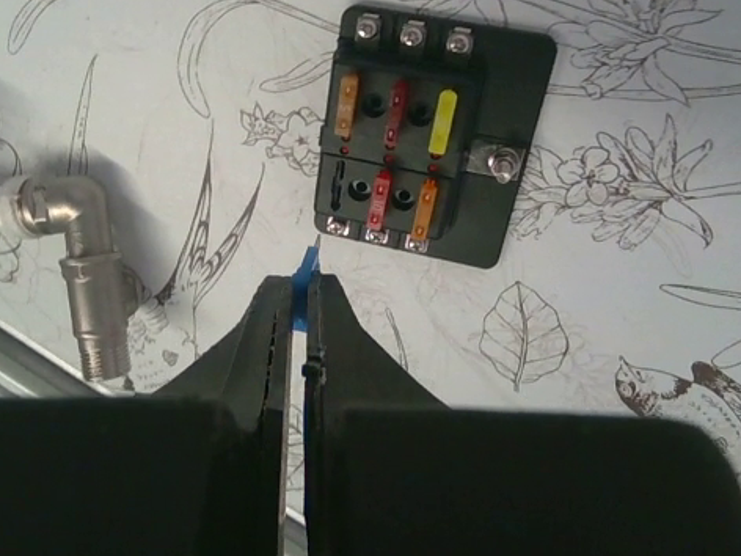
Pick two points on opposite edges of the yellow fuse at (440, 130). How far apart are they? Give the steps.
Real size: about 2.0 cm
Edges: (435, 156), (449, 90)
Size in the image = sqrt((449 - 435)^2 + (156 - 90)^2) = 67 px
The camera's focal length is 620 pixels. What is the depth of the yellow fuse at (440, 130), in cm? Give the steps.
Distance = focal length * real size / size in the image = 620 * 2.0 / 67 = 18.5 cm
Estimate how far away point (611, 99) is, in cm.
20.0
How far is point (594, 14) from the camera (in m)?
0.191
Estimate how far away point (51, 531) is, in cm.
3.0
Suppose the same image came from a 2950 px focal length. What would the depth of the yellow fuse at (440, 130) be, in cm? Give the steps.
Distance = focal length * real size / size in the image = 2950 * 2.0 / 67 = 88.1 cm
